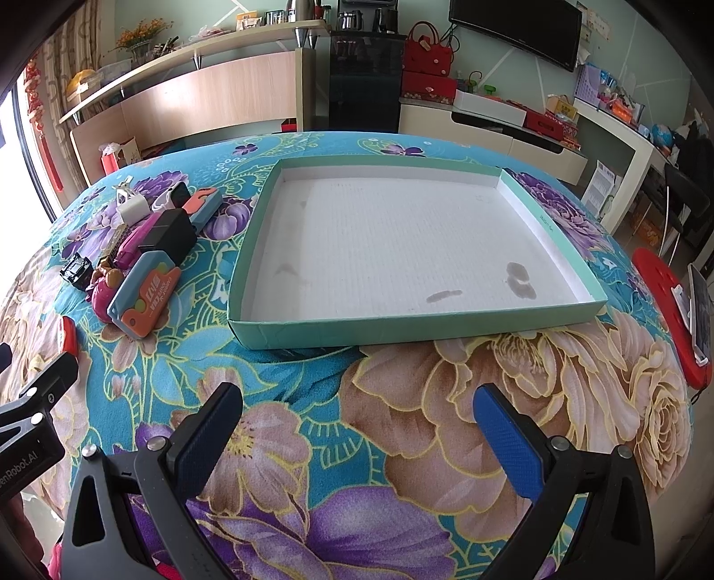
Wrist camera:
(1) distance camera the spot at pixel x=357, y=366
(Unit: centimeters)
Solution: 16.0
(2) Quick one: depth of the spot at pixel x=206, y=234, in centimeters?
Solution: 24.1
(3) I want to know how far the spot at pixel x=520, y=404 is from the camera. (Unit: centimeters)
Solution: 14.0
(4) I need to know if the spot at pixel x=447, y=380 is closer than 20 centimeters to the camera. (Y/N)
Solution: Y
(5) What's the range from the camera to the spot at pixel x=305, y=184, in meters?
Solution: 0.289
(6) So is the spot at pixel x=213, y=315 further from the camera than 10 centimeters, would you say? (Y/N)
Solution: Y
